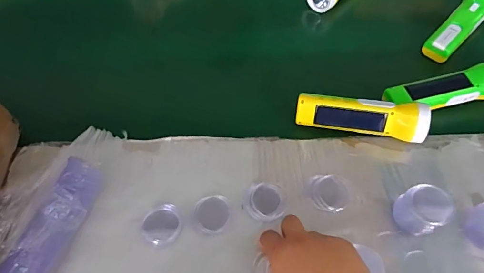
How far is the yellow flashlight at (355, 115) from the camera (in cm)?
47.9
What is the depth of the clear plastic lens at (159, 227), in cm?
41.1
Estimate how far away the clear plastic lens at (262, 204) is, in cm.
42.8
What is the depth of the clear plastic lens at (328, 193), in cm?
44.3
